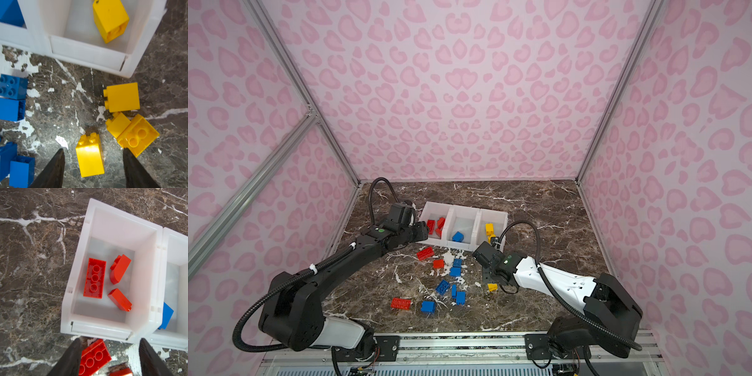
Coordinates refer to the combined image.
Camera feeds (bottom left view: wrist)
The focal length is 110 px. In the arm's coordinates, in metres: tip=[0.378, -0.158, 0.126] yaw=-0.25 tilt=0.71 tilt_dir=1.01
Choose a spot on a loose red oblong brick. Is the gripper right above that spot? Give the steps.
Loose red oblong brick: at (92, 359)
Where the gripper would land: (95, 328)
Offset right in the picture ~ 0.000 m
Offset up in the picture ~ -0.047 m
Picture right, in the arm's axes = (cos(yaw), sin(yaw)) = (cos(-0.25), sin(-0.25)) = (0.969, -0.247)
Picture up, in the arm's axes = (-sin(yaw), cos(yaw)) = (0.247, 0.969)
Move = offset right * picture right + offset up * picture up = 0.000 * (0.969, -0.247) + (-0.047) * (0.247, 0.969) = (-0.012, -0.046) m
New position = tip + move = (0.378, -0.158) + (-0.012, -0.046) = (0.366, -0.204) m
Length of the move = sqrt((-0.012)**2 + (-0.046)**2) = 0.048 m
Lined up (within 0.02 m)? 0.048 >= 0.02, so no
